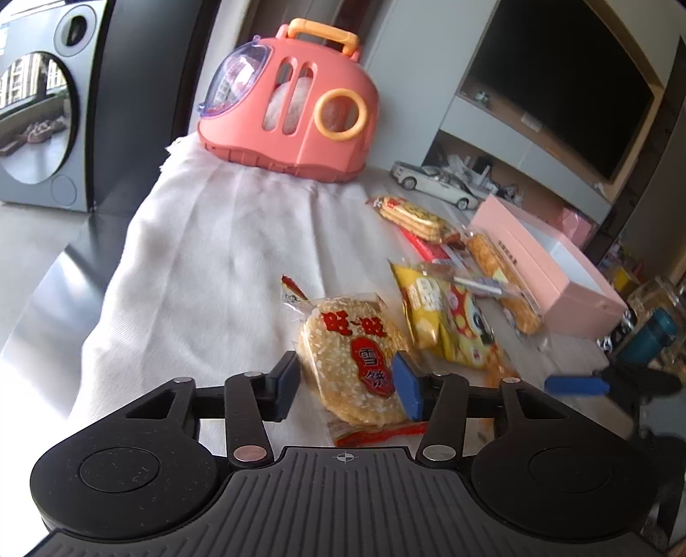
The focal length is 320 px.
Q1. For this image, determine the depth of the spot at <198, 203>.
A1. 25.6 centimetres

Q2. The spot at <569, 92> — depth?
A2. 136.9 centimetres

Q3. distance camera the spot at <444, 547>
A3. 3.6 centimetres

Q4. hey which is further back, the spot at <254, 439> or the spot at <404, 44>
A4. the spot at <404, 44>

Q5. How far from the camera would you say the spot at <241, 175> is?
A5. 31.5 centimetres

